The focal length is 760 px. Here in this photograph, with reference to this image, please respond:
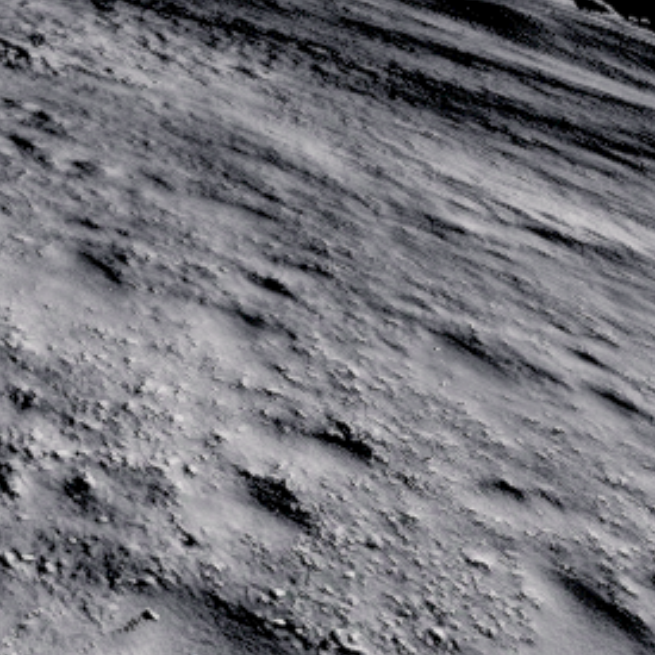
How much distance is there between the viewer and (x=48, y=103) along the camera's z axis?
1505 centimetres

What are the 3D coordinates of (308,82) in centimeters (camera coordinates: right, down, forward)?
(-64, -934, 2932)

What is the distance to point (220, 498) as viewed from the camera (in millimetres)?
5028

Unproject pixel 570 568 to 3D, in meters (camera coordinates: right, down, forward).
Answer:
(1.74, 1.72, 5.31)

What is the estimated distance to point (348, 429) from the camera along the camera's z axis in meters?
6.31

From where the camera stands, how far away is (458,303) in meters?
10.2

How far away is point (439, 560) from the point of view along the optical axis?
5.01 m

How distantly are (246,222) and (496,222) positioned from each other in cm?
695

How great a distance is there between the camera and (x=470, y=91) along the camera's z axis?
119ft

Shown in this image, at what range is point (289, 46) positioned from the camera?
1478 inches

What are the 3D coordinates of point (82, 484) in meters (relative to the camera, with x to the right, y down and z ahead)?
(-1.51, 0.98, 4.81)

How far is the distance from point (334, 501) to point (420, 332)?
3.83 m

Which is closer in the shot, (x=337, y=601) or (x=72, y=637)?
(x=72, y=637)

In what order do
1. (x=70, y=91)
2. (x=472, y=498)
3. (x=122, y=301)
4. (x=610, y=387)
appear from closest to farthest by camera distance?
(x=472, y=498), (x=122, y=301), (x=610, y=387), (x=70, y=91)

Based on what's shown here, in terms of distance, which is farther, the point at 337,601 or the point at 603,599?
the point at 603,599

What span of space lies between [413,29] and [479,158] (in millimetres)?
40242

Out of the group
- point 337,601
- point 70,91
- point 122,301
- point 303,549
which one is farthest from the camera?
point 70,91

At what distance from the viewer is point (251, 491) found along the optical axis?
518cm

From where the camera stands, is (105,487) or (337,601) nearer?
(337,601)

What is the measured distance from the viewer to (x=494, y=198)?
18545mm

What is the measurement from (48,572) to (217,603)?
90 centimetres

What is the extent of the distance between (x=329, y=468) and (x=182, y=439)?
1.10 metres

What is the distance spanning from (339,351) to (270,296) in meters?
1.31
